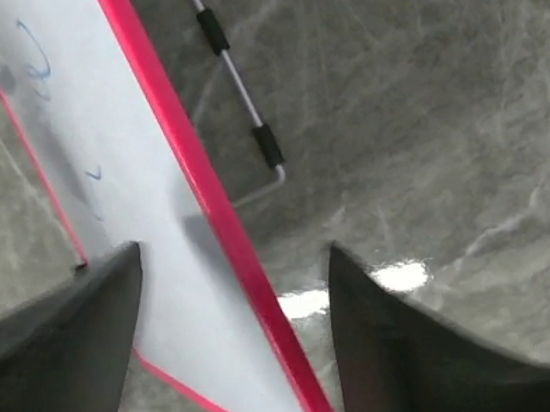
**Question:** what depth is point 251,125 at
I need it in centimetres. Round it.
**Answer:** 34 centimetres

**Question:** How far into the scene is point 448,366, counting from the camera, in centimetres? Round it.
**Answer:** 7 centimetres

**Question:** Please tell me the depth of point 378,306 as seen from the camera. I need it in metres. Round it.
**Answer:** 0.10 metres

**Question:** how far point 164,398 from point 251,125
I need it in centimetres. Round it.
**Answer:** 23 centimetres

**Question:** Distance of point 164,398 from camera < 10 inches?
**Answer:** nope

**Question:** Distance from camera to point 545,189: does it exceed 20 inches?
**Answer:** nope

